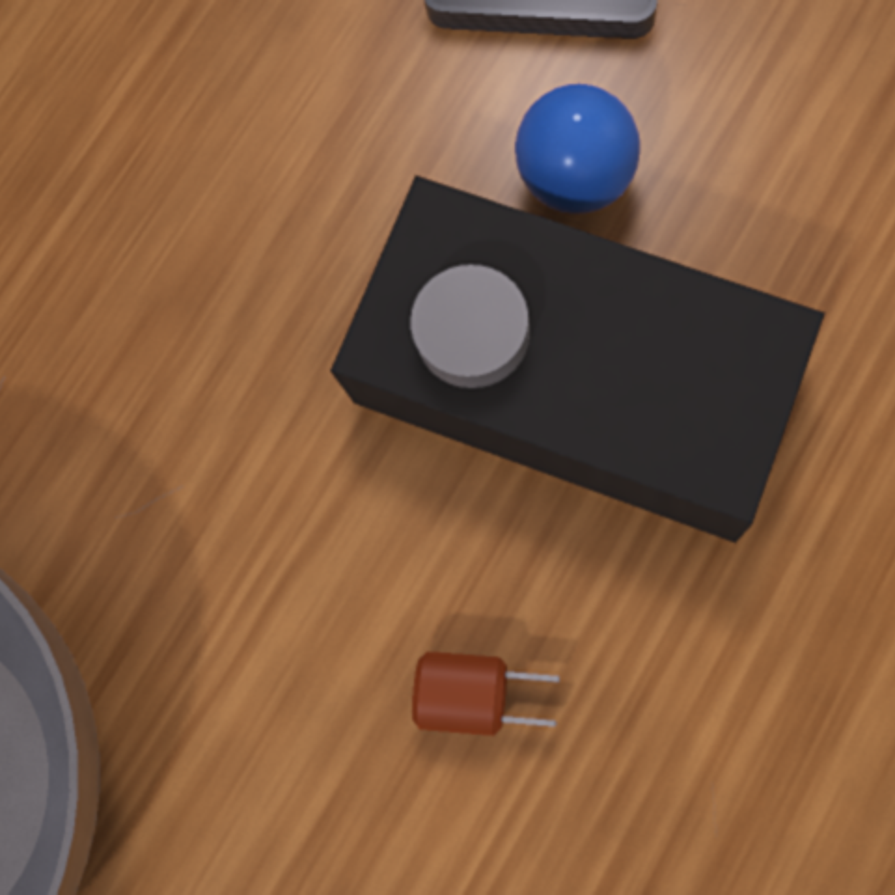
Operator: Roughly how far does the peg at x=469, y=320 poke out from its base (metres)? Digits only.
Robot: 0.011
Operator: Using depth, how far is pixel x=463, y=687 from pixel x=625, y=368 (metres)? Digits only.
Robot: 0.102
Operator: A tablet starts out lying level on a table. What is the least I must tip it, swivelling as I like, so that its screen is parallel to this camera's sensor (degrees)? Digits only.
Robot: 15
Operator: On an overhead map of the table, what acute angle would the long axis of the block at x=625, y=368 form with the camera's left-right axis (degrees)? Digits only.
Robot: 22
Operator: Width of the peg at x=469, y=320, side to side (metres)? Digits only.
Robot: 0.033
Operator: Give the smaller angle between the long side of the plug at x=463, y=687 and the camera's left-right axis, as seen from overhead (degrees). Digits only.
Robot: 6
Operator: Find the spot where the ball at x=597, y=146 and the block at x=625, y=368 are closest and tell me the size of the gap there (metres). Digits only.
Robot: 0.012
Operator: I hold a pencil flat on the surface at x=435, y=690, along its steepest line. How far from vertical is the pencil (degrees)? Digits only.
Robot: 90
